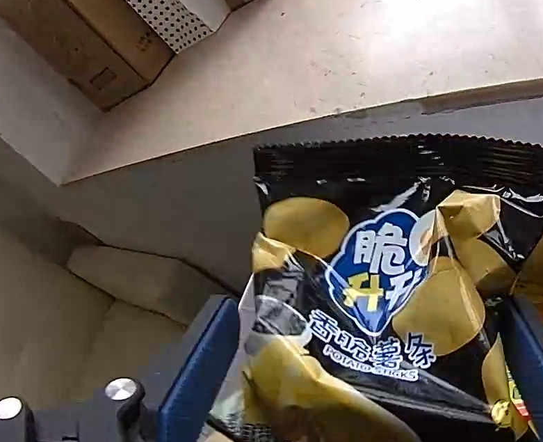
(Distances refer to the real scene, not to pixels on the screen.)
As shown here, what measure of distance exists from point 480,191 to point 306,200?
0.050 m

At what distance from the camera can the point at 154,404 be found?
0.260 ft

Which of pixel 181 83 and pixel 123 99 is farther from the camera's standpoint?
pixel 123 99

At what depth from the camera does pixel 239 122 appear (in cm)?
36.9

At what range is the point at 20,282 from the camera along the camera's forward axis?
1101 mm

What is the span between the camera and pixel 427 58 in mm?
250

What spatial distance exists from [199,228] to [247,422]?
1.642ft

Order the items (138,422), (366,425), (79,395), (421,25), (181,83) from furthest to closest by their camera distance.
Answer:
(79,395) → (181,83) → (421,25) → (366,425) → (138,422)

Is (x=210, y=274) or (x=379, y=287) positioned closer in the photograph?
(x=379, y=287)

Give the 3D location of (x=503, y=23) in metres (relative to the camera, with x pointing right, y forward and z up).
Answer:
(0.142, 0.220, 0.125)

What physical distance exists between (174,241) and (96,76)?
33.9cm

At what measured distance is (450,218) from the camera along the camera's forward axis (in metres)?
0.104

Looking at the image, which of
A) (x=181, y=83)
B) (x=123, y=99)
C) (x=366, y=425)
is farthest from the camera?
(x=123, y=99)

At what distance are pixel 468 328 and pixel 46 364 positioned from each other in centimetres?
131.2

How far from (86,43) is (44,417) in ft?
2.343

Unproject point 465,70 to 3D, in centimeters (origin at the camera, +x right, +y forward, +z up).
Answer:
(11.1, 22.0, 8.8)

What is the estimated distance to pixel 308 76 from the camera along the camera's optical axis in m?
0.338

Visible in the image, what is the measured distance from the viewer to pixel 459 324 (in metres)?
0.095

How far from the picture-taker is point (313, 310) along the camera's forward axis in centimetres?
11.5

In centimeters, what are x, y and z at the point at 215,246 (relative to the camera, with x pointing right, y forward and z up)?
(-8.7, 65.0, -3.8)

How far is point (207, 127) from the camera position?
41.2 cm

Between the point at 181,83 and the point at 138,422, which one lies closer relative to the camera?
the point at 138,422

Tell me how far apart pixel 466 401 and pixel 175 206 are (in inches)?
20.35
